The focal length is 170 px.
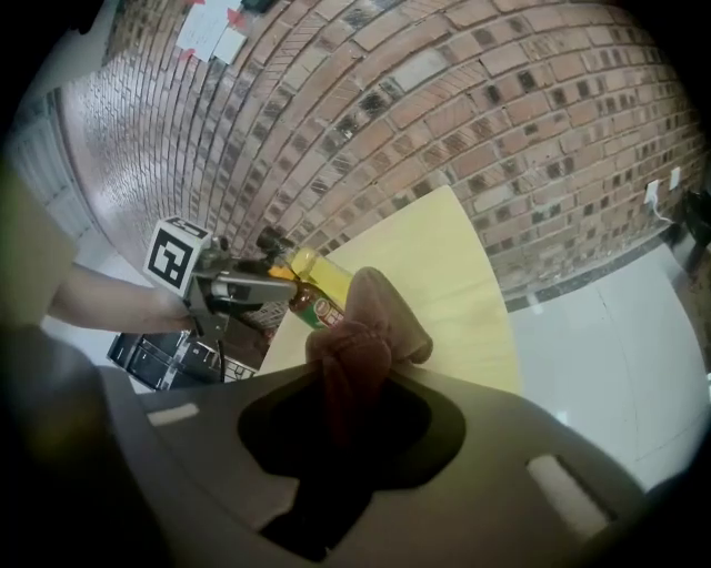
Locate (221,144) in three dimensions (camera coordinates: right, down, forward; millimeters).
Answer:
(-441, -437, 371)

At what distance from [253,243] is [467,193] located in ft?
2.818

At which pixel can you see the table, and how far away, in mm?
(456, 266), 215 mm

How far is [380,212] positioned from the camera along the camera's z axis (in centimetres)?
48.5

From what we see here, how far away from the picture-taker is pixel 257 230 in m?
0.647

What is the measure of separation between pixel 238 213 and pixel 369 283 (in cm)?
75.0

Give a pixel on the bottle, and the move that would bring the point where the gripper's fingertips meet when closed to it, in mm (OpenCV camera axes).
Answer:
(313,292), offset (-47, -34, 104)

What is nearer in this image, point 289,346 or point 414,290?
point 414,290

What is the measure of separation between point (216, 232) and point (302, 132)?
2.341 feet

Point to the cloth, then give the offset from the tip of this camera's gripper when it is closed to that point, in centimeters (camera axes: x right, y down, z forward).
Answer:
(359, 344), offset (0.9, -1.7, -2.1)

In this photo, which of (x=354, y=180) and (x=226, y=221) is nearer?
(x=354, y=180)

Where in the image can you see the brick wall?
(501, 112)

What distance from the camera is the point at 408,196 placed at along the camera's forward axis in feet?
1.403

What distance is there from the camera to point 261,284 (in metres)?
0.180

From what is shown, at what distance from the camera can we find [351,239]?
586 mm

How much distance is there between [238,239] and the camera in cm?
71.7

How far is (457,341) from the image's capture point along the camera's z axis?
0.518 feet

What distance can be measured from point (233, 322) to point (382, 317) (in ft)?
6.700

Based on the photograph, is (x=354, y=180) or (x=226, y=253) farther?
(x=354, y=180)

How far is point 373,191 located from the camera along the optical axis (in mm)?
439

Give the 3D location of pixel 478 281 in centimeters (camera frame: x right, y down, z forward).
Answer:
(15.0, 0.4, 17.9)
